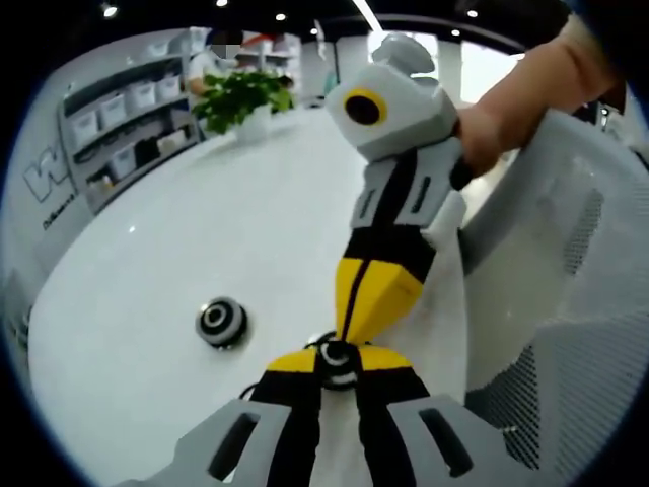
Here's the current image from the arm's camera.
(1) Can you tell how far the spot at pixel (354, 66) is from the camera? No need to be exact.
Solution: 3.53 meters
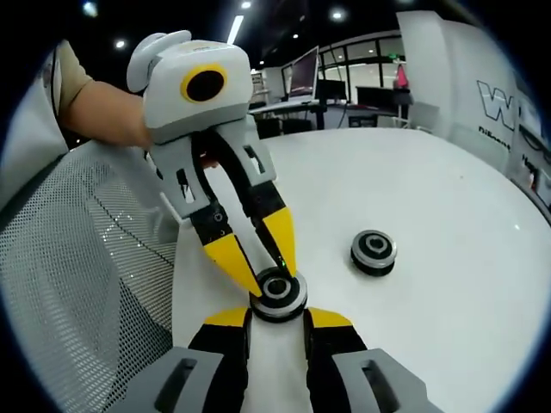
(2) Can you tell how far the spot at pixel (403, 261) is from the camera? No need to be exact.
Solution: 0.14 meters
